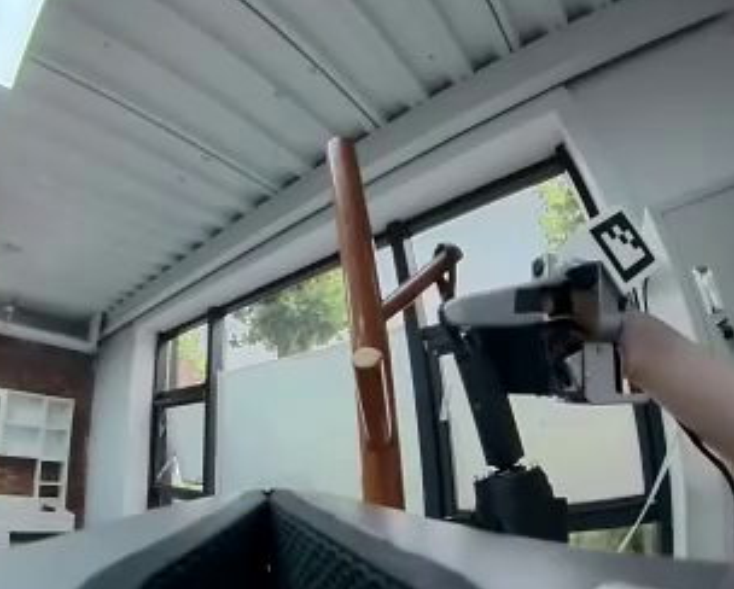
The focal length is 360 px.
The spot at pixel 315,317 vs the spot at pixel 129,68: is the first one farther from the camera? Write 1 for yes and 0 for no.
1
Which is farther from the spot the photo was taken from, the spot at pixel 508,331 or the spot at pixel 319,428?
spot at pixel 319,428
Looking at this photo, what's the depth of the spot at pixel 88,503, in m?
2.90
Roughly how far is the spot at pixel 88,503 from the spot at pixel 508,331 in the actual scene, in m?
4.69
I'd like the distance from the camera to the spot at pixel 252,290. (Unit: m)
2.75
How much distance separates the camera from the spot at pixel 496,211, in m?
1.98
